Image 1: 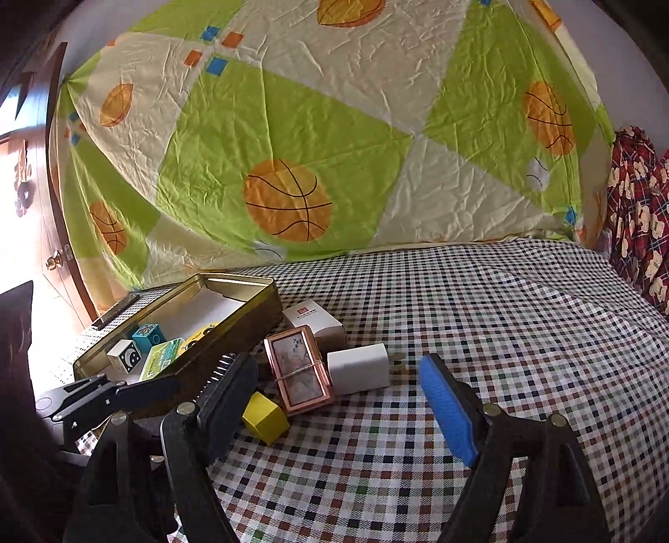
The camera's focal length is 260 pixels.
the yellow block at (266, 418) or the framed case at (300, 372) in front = the yellow block
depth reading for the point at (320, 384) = 8 inches
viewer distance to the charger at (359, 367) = 7 inches
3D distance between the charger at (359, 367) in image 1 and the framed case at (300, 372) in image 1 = 2 inches
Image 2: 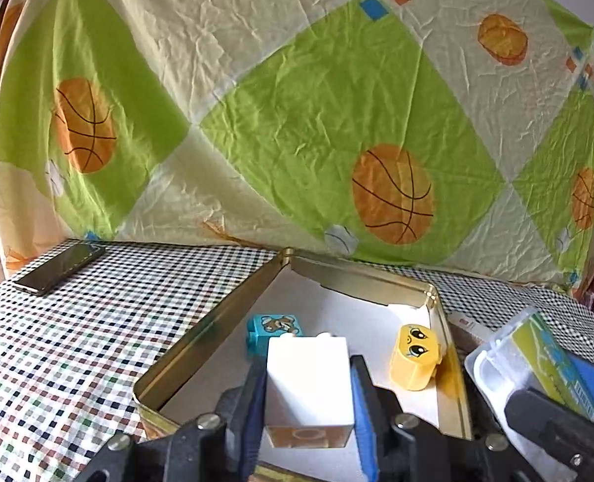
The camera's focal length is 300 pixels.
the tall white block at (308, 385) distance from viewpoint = 4 inches
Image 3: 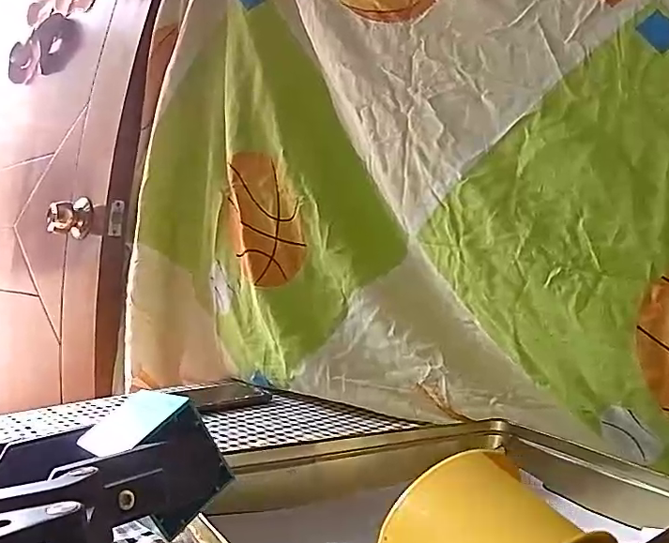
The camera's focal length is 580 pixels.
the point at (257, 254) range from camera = 27 inches
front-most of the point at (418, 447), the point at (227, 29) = the point at (418, 447)
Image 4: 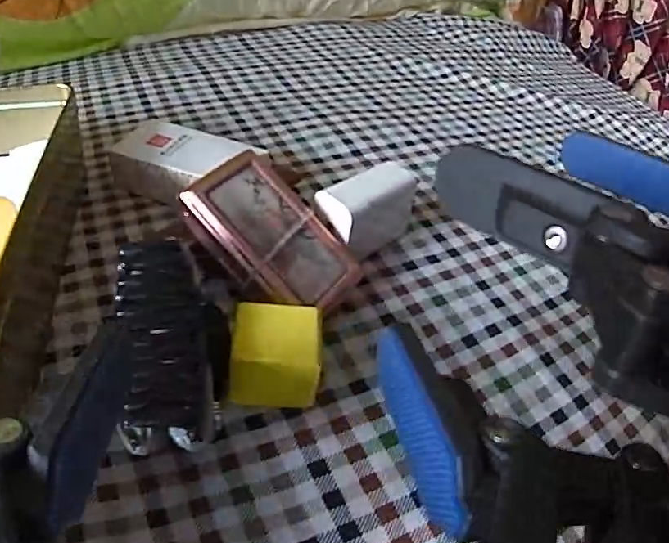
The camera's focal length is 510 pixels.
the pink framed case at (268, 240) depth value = 8 inches
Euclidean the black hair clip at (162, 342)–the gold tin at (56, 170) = 4 inches
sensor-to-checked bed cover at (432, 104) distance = 15 inches
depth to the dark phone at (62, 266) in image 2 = 13 inches
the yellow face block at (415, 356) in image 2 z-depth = 9 inches
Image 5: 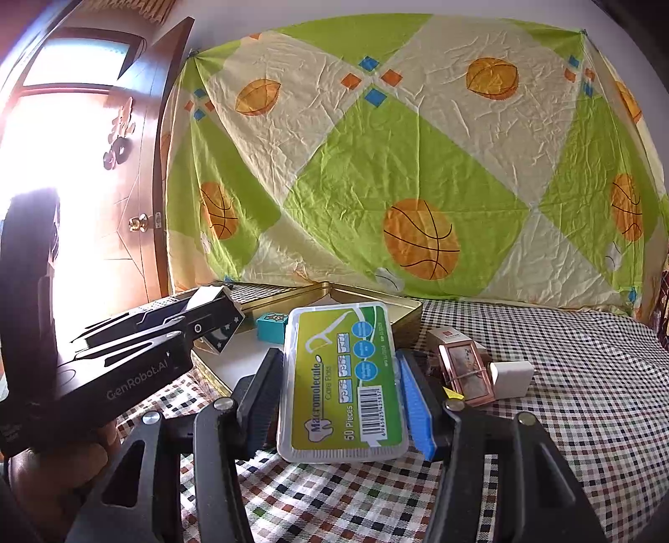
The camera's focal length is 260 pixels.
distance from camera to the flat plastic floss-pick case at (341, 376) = 4 inches
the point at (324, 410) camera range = 4 inches
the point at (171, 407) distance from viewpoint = 8 inches
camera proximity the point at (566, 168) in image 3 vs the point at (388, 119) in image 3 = the point at (566, 168) in image 3
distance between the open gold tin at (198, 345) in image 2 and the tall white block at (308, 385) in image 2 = 5 inches
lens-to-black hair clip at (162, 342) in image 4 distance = 5 inches
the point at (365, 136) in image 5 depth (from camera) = 18 inches
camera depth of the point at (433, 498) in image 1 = 4 inches
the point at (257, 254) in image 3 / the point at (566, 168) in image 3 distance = 14 inches
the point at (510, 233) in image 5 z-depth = 16 inches
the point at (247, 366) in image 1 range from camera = 4 inches
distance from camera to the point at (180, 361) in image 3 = 32 inches
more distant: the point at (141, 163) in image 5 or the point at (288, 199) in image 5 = the point at (141, 163) in image 5
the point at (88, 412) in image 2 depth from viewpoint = 6 inches
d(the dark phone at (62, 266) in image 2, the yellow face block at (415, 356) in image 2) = 18 inches
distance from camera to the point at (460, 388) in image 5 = 8 inches
